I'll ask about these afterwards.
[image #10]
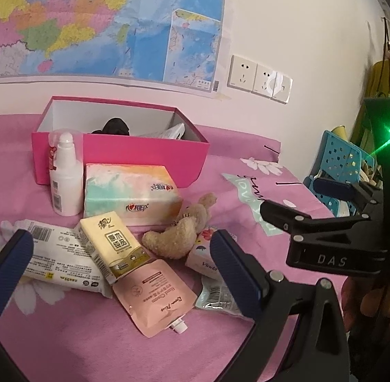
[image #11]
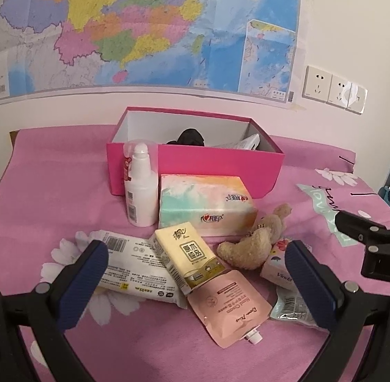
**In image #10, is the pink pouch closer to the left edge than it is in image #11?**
Yes

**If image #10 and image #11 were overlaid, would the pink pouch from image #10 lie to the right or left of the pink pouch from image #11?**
Left

